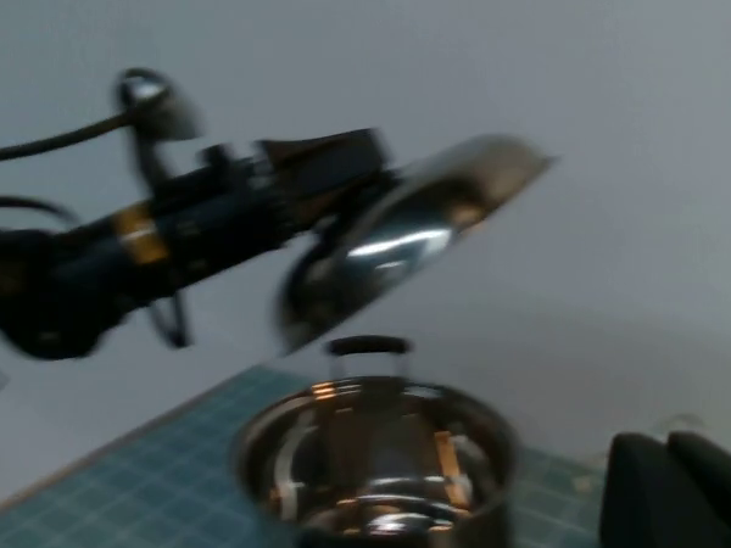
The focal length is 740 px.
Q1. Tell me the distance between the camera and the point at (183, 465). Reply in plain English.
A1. Roughly 30.6 in.

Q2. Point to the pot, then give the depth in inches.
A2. (372, 456), 26.9 in

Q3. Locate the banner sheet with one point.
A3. I'd need a view that shows the banner sheet, and this one doesn't.

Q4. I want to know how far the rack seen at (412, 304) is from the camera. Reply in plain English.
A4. I can't find the rack in this picture.

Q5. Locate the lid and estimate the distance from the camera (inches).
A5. (406, 231), 14.1 in

